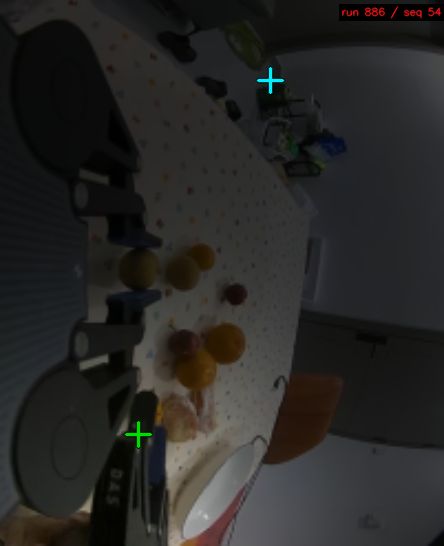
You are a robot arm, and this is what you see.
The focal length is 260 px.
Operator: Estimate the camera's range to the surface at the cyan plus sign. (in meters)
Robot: 1.96 m
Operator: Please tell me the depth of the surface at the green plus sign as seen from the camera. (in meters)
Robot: 0.13 m
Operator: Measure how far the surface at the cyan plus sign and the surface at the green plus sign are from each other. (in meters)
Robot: 2.76 m
